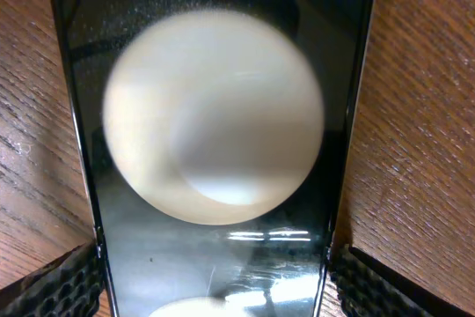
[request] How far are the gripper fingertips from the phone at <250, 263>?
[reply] 1.0cm
